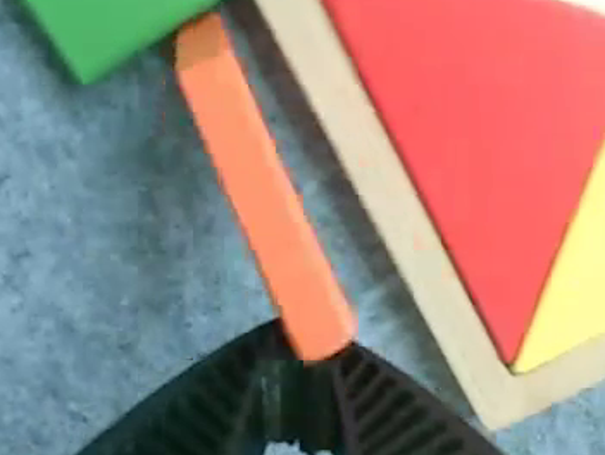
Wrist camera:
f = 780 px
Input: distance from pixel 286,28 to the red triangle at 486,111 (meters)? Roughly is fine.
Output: 0.04 m
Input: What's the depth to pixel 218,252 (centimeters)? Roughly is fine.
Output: 16 cm
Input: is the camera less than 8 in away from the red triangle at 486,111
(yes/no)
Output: yes
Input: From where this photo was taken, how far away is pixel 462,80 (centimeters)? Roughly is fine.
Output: 14 cm
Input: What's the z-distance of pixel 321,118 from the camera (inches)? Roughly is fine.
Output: 6 in
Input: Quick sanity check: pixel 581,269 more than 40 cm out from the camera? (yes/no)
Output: no
